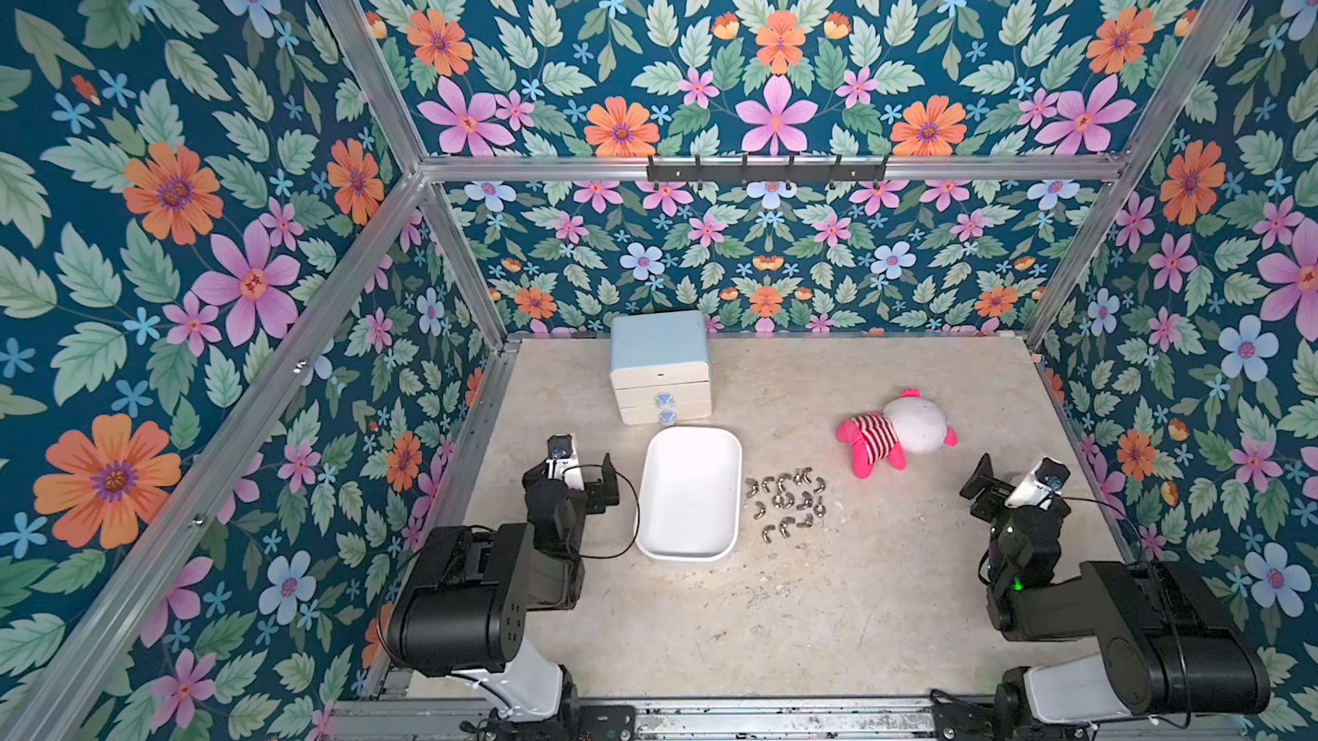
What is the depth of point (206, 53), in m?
0.594
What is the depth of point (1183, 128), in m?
0.859
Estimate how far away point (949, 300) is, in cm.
120.3
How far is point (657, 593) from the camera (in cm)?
87.8
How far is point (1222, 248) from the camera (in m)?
0.788
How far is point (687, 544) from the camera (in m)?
0.911
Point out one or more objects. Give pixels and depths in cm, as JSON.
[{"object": "black hook rail", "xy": [698, 172], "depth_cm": 95.5}, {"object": "pale blue drawer box", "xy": [660, 368], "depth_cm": 99.1}]
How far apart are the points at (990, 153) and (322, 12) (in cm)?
101.4
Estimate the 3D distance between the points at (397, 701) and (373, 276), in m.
0.633
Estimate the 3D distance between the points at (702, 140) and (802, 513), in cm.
64.9
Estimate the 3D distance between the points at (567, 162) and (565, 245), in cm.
17.9
